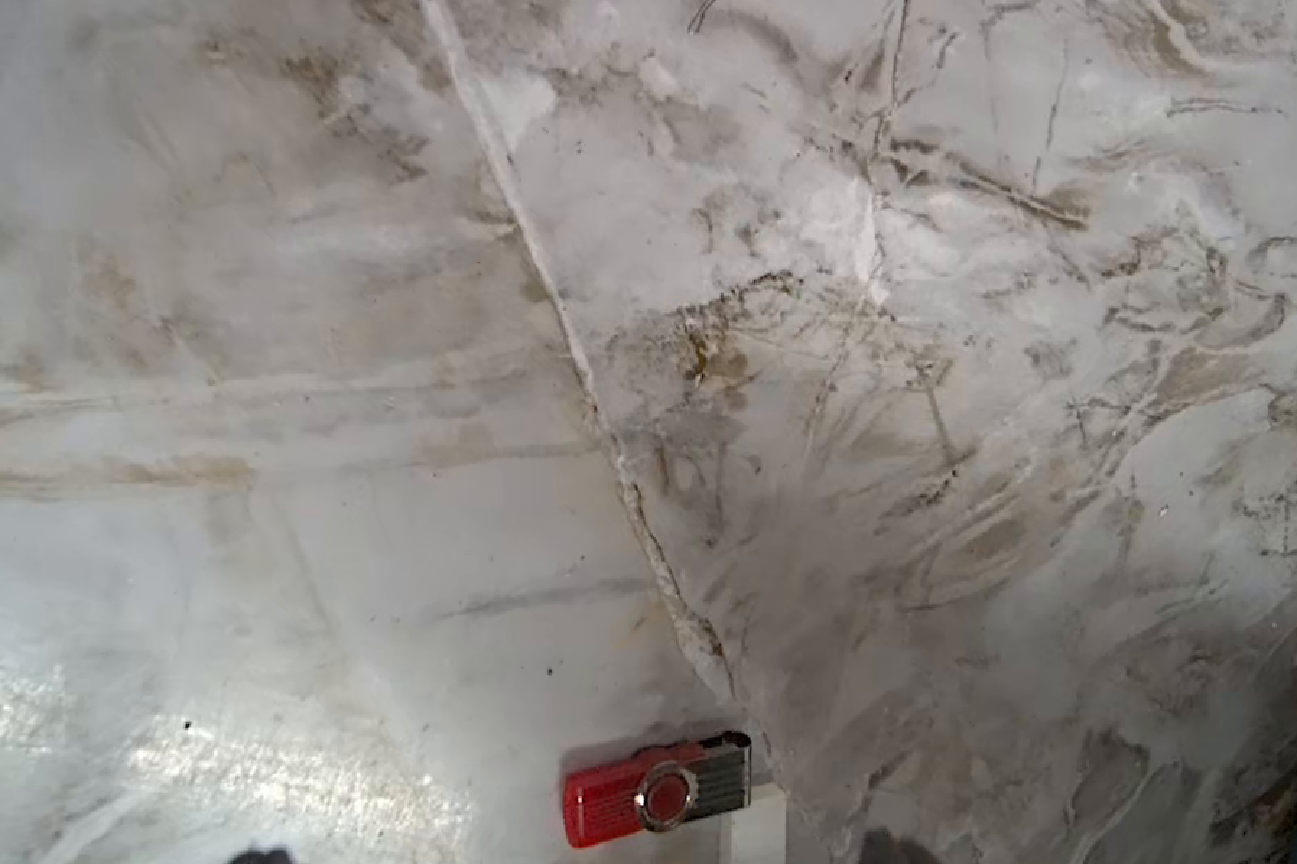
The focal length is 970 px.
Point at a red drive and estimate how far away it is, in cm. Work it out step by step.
Location: (680, 783)
Endpoints: (563, 808), (748, 770)
Size in the image = √((748 - 563)² + (808 - 770)²) = 189 px
True size ≈ 5.3 cm
Depth = focal length · true size / size in the image = 970 · 5.3 / 189 = 27.2 cm
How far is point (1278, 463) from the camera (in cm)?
34.7
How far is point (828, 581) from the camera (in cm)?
28.3
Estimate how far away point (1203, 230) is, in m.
0.323
